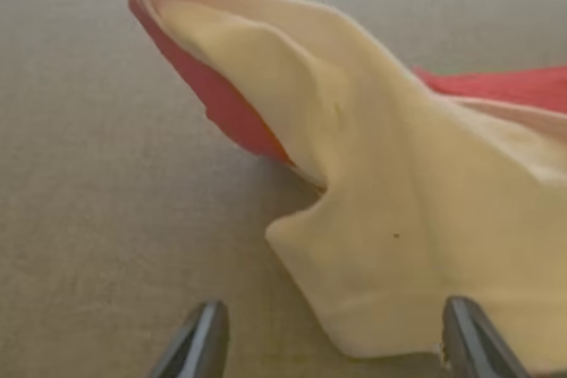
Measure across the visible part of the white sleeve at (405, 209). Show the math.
Actual span: about 6.5 cm
Endpoints: (343, 352), (454, 98)
Span in pixels = sqrt((454 - 343)^2 + (352 - 98)^2) = 277 px
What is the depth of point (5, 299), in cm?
14.3
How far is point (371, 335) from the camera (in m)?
0.135
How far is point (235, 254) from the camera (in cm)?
16.0
